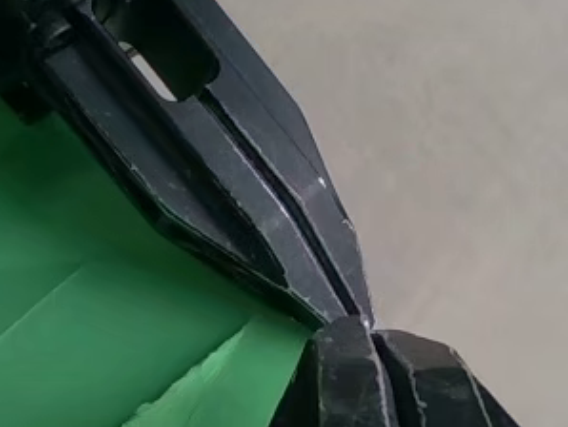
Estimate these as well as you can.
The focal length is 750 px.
**Is the spot at pixel (454, 387) in excess of 44 mm from the lens?
A. Yes
B. No**
A

**What's the camera's distance to the spot at pixel (71, 260)?
A. 144 mm
B. 212 mm
C. 311 mm
D. 98 mm**
A

**Which of the spot at pixel (319, 20) or the spot at pixel (50, 223) is the shorter distance from the camera?
A. the spot at pixel (319, 20)
B. the spot at pixel (50, 223)**
B

**How far back from the lens is the spot at pixel (229, 128)?
A. 129 mm
B. 87 mm**
A

**Report the depth value at the spot at pixel (54, 46).
A. 67 mm
B. 127 mm**
B

**Could you work out the distance between the spot at pixel (71, 260) and the spot at pixel (229, 128)?
A. 28 mm
B. 18 mm
C. 42 mm**
C

**How far back from the lens is the spot at pixel (473, 162)?
A. 82 mm
B. 166 mm
C. 117 mm**
B

